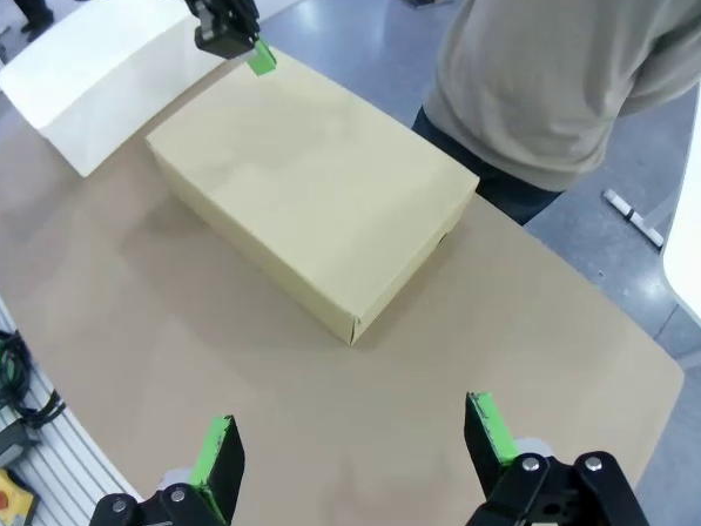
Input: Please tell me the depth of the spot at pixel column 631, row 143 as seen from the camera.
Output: 180.5 centimetres.
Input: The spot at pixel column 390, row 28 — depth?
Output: 219.0 centimetres.
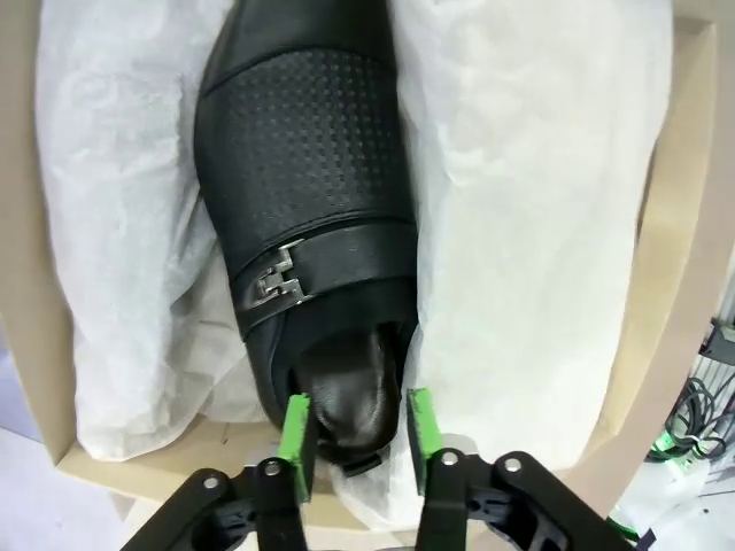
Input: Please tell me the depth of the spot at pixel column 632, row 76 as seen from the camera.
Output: 17.1 centimetres.
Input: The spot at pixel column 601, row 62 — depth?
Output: 15.7 centimetres.
